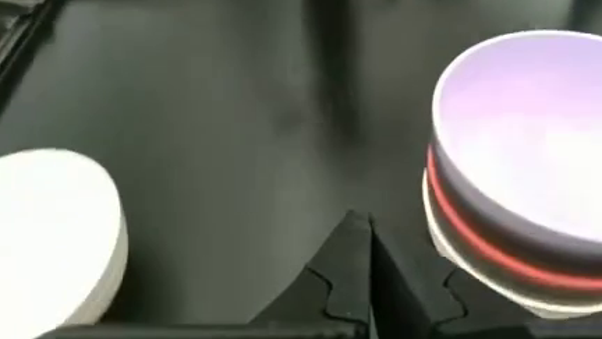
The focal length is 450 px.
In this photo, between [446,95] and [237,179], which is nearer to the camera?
[446,95]

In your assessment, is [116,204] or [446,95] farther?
[116,204]

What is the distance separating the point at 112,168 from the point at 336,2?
1.074ft

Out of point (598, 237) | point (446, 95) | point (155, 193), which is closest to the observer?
point (598, 237)

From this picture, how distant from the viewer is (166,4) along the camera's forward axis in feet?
1.908

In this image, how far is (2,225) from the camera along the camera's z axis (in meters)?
0.353

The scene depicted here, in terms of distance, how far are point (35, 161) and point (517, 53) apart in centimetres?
35.0

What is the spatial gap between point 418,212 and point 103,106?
1.110 ft

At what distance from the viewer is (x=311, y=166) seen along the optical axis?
40.9 centimetres

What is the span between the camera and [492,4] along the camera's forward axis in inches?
20.67

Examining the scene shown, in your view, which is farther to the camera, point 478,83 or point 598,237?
point 478,83

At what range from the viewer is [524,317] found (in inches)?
2.29

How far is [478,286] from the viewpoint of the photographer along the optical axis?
6.7cm

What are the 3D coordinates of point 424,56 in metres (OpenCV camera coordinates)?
(0.135, -0.123, 0.482)

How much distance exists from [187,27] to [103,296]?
358 mm

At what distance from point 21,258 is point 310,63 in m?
0.319

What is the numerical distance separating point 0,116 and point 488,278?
1.627ft

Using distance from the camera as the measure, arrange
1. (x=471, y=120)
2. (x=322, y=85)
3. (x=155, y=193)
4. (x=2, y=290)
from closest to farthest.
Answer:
1. (x=471, y=120)
2. (x=2, y=290)
3. (x=155, y=193)
4. (x=322, y=85)

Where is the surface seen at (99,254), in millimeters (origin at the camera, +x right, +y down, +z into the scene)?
(-141, 59, 327)

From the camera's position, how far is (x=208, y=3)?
576mm

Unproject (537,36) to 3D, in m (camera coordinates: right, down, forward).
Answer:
(0.147, -0.082, 0.268)

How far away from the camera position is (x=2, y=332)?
0.288m

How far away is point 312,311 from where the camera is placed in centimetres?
6.1
